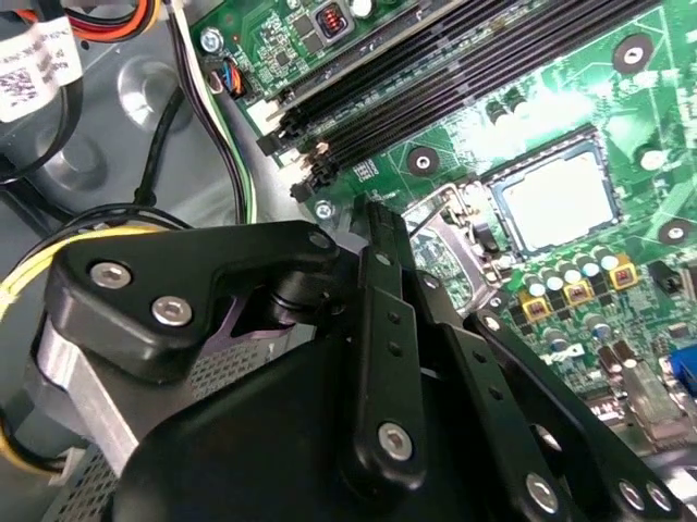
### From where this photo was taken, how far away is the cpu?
I'd say 161 mm.

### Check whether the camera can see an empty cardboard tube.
No

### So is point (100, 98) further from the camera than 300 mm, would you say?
No

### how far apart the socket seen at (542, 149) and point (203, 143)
Around 133 mm, point to point.

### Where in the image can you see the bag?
I can't spot any bag.

